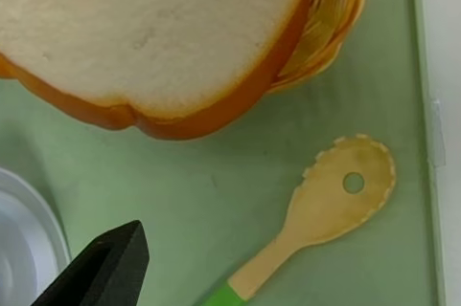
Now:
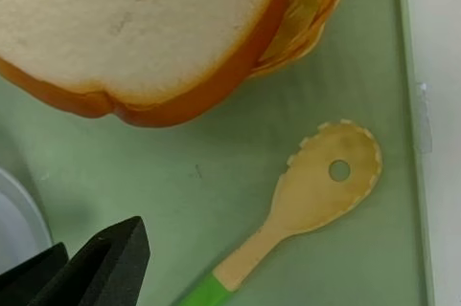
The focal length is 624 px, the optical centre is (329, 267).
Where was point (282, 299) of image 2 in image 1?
out of view
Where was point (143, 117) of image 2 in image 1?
[165, 130]
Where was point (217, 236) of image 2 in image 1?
[231, 246]
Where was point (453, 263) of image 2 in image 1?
out of view
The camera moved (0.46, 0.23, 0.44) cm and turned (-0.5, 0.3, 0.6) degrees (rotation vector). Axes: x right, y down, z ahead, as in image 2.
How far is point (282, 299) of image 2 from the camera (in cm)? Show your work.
In image 1: out of view, so can't triangulate
Estimated depth ≈ 30.1 cm
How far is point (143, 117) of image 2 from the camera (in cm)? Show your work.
In image 1: (165, 130)
Lens distortion: small
Without the rotation = (165, 130) rotated by (0.5, -0.3, -0.6) degrees = (160, 126)
Disparity in x = 160 − 143 = 17 px
Pixels from centre = 160 − 329 = -169 px
Depth = (focal length × move right − pixels from centre × move ahead) ÷ disparity = (624 × 0.46 − (-169) × 0.44) ÷ 17 = (287.04 − (-74.36)) ÷ 17 = 361.4 ÷ 17 = 21.3 cm
